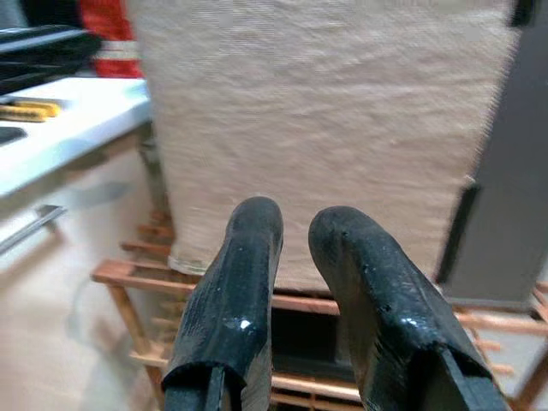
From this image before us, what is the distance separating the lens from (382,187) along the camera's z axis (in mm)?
325

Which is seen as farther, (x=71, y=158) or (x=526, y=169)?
(x=71, y=158)

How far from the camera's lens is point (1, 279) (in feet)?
1.37

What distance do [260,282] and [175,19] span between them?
11.88 inches

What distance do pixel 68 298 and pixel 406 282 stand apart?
582mm

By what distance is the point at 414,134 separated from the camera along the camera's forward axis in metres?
0.29

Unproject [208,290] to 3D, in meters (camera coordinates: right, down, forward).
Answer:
(-0.012, 0.016, 0.063)

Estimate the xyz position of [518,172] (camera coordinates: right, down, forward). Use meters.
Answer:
(0.212, -0.028, 0.294)

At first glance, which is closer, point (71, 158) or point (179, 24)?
point (179, 24)

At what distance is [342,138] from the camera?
1.018 ft

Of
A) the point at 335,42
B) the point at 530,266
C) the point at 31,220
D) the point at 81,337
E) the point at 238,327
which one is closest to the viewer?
the point at 238,327

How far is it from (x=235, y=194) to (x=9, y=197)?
28.1 cm

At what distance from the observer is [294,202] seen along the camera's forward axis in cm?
35.3

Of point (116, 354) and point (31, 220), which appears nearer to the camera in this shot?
point (31, 220)

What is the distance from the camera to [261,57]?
0.960ft

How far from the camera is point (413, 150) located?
0.30m

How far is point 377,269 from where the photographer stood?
0.07m

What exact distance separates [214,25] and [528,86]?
0.25m

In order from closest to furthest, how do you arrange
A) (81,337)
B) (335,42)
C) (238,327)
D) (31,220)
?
(238,327)
(335,42)
(31,220)
(81,337)

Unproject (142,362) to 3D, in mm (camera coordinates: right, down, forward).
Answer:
(-214, 258, 564)

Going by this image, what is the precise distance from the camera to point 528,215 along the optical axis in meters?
0.31

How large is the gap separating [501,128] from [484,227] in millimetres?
96

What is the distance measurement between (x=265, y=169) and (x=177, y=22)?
15.2 cm
